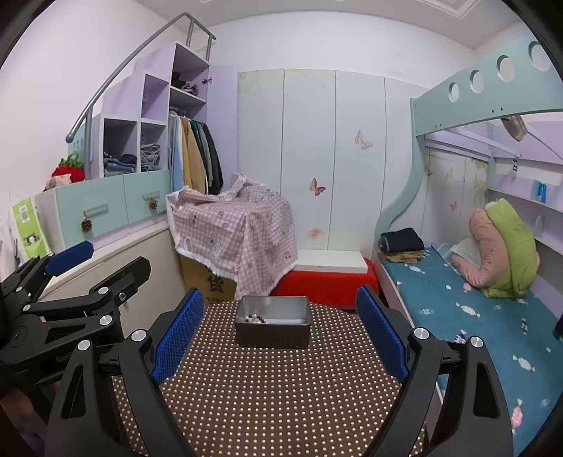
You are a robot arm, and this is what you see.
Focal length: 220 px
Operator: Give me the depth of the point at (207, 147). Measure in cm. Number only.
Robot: 141.0
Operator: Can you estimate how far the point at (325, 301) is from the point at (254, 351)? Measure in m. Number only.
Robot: 1.186
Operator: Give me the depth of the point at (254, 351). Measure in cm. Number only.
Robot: 38.9
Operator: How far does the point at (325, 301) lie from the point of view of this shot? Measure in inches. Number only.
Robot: 58.4
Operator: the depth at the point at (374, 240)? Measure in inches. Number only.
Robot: 64.5
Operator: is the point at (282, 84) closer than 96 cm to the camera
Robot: No.
